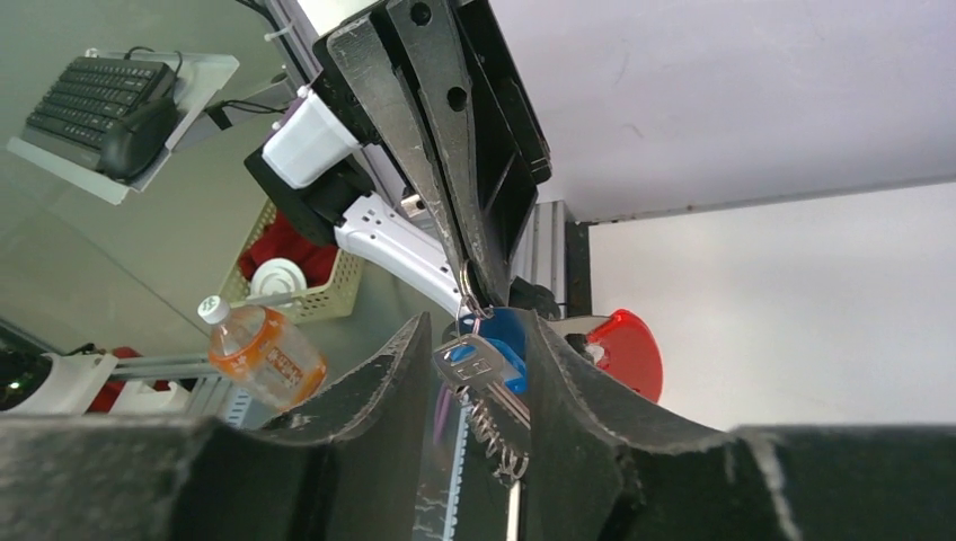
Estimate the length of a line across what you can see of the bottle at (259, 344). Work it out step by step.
Real size ~ 9.4 cm
Edges: (233, 379), (283, 315)
Size in pixels = sqrt((283 - 233)**2 + (379 - 315)**2) = 81 px
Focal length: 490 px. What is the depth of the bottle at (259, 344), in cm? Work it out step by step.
Distance = focal length * real size / size in pixels = 490 * 9.4 / 81 = 56.9 cm
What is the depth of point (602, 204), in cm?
80.0
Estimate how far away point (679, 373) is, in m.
0.57
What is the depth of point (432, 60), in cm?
18.1
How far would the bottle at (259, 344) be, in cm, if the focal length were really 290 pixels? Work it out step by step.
Distance = focal length * real size / size in pixels = 290 * 9.4 / 81 = 33.7 cm
